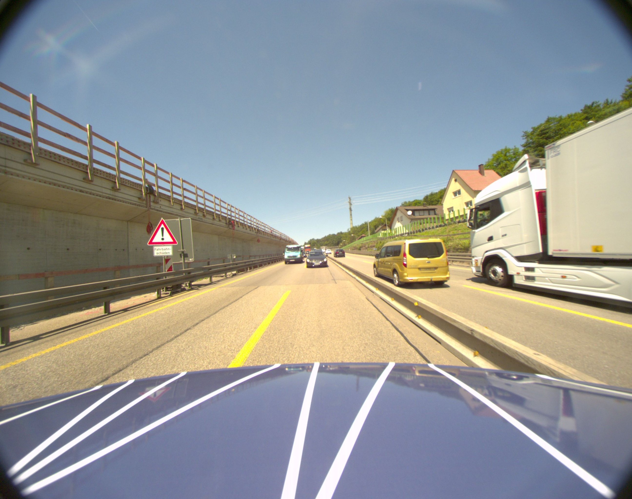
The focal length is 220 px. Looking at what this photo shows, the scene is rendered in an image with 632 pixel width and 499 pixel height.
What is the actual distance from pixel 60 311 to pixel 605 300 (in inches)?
458

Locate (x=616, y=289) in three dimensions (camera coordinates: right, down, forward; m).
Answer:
(6.04, 0.75, 4.49)

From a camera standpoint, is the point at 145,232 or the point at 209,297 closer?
the point at 209,297

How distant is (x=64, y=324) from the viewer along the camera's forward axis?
5814mm

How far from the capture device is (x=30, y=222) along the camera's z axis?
7.33 metres

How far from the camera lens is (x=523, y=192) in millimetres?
6438

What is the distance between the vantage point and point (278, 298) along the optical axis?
786 centimetres

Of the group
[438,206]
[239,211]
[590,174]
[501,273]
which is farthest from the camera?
[438,206]

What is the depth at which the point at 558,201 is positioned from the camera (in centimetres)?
550

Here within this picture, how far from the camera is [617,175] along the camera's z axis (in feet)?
14.3

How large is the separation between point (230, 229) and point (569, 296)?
864 inches

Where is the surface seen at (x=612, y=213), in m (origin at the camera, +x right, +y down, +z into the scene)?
(5.95, -0.78, 4.47)

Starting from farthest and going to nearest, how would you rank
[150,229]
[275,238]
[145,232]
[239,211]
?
[275,238]
[239,211]
[145,232]
[150,229]

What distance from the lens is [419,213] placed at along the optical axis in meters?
55.7

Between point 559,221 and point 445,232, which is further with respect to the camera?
point 445,232

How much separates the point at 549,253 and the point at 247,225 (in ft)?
83.1

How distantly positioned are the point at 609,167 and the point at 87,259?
52.8ft

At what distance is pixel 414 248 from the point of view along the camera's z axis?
22.9 ft

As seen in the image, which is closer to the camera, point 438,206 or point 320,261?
point 320,261

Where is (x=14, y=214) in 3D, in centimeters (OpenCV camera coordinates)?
(-948, -118, 694)

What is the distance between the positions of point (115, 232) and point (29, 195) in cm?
375

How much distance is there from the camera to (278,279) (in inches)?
507

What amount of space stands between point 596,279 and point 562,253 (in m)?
0.87
